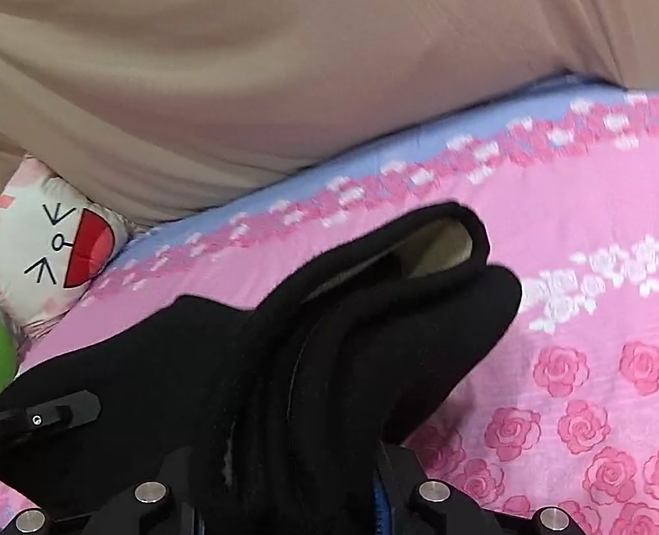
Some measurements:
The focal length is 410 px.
Operator: At which pixel can you see a beige drape, and how far away, in centimetres?
Robot: <224, 37>, 48.3 centimeters
Operator: distance from camera to the point at <178, 208>?
Robot: About 81.5 centimeters.
